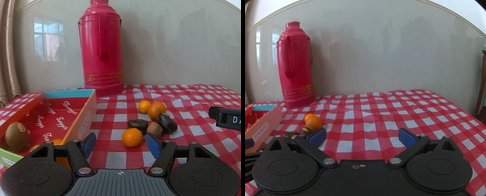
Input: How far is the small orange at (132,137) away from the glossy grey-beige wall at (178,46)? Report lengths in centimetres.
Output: 48
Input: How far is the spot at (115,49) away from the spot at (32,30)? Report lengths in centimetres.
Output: 51
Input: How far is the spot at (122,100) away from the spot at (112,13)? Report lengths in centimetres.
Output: 29
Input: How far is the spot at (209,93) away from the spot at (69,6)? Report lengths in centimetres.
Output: 74
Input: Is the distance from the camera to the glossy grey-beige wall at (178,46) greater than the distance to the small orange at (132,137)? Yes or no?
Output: yes
